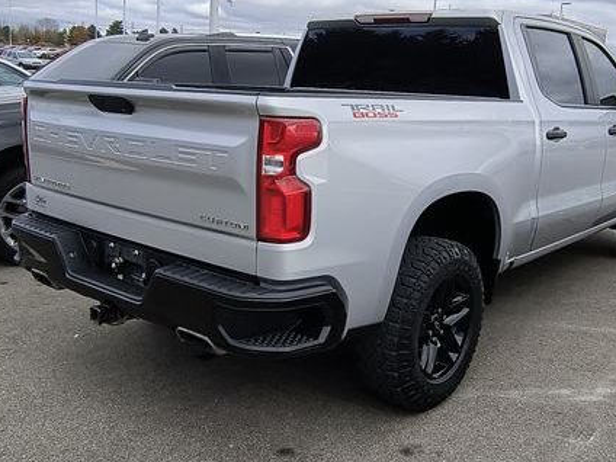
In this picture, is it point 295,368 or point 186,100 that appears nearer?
point 186,100

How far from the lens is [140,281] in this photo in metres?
3.14

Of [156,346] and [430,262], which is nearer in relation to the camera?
[430,262]

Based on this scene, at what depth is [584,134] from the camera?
4507 mm

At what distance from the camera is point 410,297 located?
3.11 m

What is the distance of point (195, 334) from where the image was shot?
2792 mm

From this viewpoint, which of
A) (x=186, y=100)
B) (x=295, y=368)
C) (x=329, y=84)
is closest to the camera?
(x=186, y=100)

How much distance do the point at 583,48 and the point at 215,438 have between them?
3599 mm

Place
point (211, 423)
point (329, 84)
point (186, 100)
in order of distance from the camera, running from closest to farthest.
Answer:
point (186, 100)
point (211, 423)
point (329, 84)

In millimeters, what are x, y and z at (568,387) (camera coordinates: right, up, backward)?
(1373, -820, -3731)

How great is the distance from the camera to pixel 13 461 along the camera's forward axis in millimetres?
2997

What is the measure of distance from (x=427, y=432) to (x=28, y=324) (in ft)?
8.51

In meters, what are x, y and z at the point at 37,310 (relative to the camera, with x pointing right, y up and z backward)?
(-1.76, -0.51, -4.71)

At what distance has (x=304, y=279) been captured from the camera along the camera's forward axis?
8.77 ft

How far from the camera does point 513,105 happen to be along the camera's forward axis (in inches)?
150

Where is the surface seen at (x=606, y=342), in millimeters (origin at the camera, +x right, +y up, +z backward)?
(1845, -685, -4359)

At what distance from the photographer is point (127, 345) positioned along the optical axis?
420cm

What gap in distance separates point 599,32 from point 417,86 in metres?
2.20

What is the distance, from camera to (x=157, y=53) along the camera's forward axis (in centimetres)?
578

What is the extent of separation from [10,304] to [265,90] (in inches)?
112

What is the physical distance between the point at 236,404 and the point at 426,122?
5.35 ft

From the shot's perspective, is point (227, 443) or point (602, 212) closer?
point (227, 443)

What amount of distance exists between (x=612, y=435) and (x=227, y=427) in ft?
5.77
